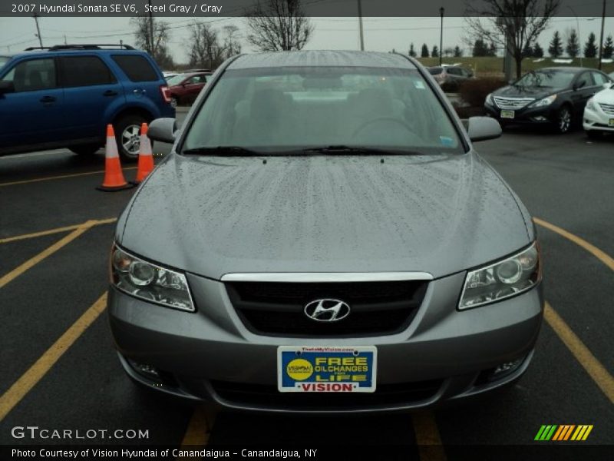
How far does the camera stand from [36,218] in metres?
6.86

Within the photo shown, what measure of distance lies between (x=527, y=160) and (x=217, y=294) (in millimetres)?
9599

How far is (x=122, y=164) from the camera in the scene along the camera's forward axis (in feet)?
34.0

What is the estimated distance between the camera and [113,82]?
1009cm

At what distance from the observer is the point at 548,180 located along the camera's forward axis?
29.2ft

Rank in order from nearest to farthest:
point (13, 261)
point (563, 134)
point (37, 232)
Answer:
point (13, 261)
point (37, 232)
point (563, 134)

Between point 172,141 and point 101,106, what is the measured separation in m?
6.34

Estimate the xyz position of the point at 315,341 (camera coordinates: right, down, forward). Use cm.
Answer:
(3, 40, 224)

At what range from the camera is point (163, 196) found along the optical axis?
293 centimetres

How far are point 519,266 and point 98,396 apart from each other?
2.04 metres

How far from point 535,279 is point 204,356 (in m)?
1.37

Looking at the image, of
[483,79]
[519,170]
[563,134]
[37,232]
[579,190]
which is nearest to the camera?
[37,232]

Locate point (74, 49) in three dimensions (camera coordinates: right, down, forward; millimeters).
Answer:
(-3713, -2881, 10008)

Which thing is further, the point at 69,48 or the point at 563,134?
the point at 563,134

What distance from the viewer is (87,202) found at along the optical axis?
759 centimetres

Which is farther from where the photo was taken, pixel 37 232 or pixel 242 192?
pixel 37 232

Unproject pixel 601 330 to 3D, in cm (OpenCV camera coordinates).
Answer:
(177, 60, 378)

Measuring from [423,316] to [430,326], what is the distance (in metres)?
0.05

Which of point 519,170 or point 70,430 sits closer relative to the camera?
point 70,430

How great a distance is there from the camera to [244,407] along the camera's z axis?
2342 millimetres

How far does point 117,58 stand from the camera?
10.3 meters

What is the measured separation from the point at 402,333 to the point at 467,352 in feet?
0.84

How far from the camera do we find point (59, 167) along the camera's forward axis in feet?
33.8
